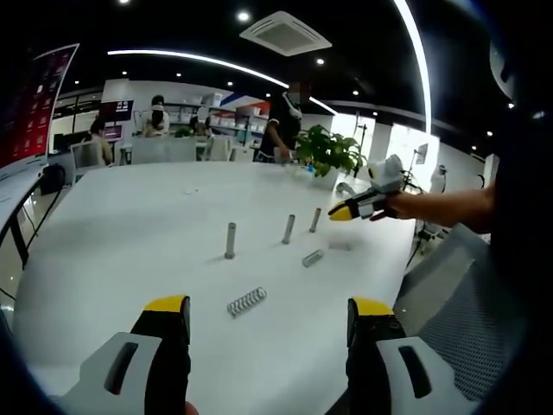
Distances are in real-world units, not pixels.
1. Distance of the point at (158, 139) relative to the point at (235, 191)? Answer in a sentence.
distance from the point at (235, 191) to the point at (158, 139) is roughly 78.3cm
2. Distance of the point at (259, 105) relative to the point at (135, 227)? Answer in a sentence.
distance from the point at (135, 227) to the point at (259, 105) is roughly 581.1cm
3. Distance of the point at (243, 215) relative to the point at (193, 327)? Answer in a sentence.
distance from the point at (193, 327) to the point at (243, 215) is roughly 31.0cm
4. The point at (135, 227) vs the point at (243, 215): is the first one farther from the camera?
No.
